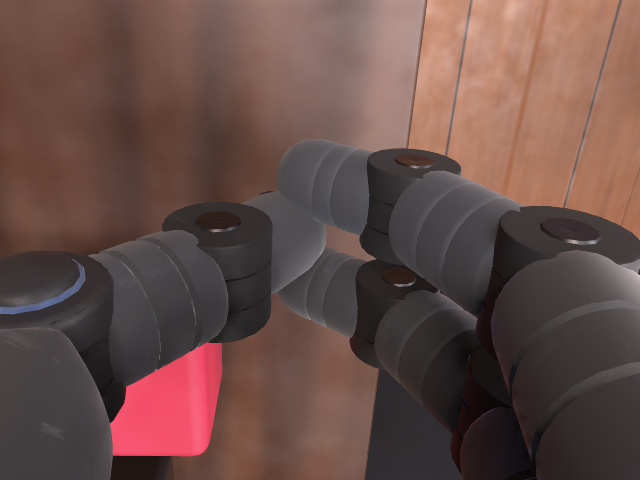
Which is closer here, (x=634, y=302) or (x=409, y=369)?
(x=634, y=302)

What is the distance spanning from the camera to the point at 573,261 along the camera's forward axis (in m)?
0.083

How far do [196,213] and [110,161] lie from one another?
0.092m

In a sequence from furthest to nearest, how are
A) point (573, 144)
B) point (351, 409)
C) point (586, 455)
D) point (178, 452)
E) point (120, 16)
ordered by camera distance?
point (573, 144)
point (351, 409)
point (178, 452)
point (120, 16)
point (586, 455)

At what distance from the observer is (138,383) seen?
185mm

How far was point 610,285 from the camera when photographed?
0.076m

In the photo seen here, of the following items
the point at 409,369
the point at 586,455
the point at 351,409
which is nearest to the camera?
the point at 586,455

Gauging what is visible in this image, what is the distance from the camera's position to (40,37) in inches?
7.18

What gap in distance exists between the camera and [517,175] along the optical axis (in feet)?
3.864

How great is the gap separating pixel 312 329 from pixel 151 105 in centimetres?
11.2

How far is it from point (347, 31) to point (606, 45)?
3.529 feet

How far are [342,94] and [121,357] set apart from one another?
127 millimetres

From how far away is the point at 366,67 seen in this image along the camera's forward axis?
191mm

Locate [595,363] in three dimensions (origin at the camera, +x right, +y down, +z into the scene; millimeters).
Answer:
(32, 14, 64)

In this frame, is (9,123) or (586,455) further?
(9,123)

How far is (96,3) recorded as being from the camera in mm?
178

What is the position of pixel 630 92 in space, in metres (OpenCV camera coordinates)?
(0.620, -0.294, 1.107)

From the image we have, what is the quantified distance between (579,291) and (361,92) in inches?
5.27

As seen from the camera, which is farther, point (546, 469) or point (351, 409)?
point (351, 409)

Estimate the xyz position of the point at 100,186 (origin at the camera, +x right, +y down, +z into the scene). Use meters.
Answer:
(-0.082, -0.020, 0.206)

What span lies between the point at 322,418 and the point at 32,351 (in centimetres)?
20.1

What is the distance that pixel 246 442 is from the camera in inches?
10.54

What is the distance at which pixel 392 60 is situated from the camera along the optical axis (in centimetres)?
19.0
